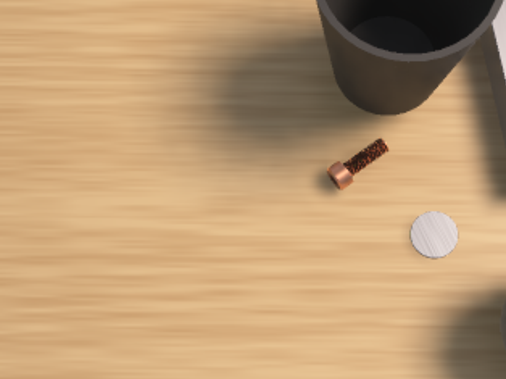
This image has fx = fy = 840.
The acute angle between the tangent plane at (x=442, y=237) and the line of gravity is 90 degrees.
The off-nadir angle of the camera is 15 degrees.
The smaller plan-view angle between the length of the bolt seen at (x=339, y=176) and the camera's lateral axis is 35 degrees.
